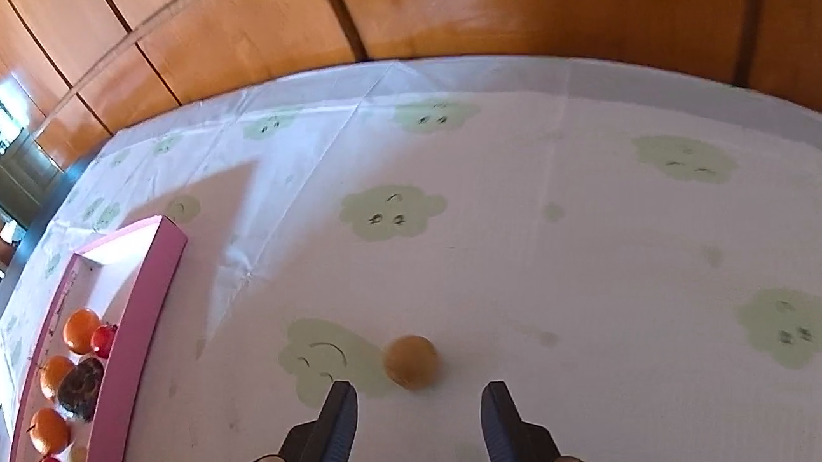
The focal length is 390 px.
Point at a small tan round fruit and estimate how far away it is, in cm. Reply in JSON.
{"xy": [411, 358], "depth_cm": 16.0}
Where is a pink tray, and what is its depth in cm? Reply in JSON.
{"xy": [121, 275], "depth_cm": 28.1}
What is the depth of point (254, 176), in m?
0.290
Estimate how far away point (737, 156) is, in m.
0.181
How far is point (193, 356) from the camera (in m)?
0.213
